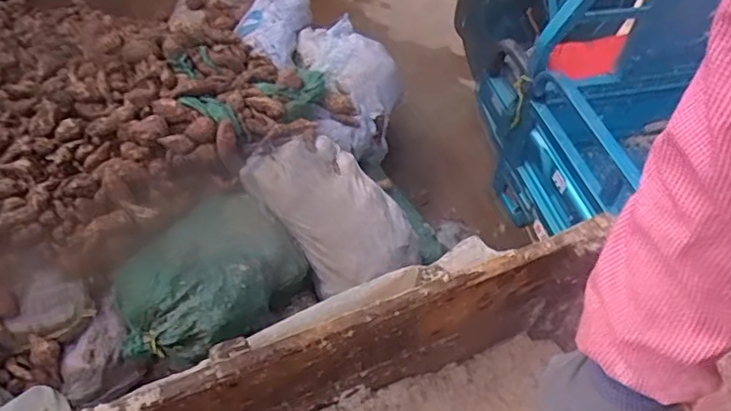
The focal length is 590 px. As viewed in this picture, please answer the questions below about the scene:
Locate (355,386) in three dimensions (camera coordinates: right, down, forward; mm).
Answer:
(-17, 321, 1052)

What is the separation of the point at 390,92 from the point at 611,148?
111.7 centimetres

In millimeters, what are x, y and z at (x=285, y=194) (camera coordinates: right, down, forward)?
(-270, -36, 2004)

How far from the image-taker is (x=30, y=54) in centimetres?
252.8

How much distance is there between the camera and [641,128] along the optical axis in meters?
2.258

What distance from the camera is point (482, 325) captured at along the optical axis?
3.641 ft

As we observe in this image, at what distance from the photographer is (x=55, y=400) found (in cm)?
113.2

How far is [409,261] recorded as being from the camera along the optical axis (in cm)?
211.8

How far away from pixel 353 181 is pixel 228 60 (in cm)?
77.0

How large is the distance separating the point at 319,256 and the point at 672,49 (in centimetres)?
139.2

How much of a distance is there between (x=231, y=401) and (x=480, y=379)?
503 mm

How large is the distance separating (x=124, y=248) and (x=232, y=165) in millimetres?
424

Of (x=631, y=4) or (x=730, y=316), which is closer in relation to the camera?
(x=730, y=316)

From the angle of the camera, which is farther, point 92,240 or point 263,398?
point 92,240

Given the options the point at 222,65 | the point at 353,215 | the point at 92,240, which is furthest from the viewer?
the point at 222,65

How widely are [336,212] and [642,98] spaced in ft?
3.897

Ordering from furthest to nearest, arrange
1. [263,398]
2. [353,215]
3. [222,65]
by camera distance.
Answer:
[222,65], [353,215], [263,398]

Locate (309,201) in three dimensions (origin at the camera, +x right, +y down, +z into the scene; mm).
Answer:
(-191, -13, 2040)

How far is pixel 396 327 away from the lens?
932 millimetres

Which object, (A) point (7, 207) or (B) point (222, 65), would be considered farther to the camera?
(B) point (222, 65)

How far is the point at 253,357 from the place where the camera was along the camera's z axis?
0.824 meters

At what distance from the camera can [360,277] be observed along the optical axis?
6.713 ft

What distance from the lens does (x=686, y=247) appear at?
337 millimetres
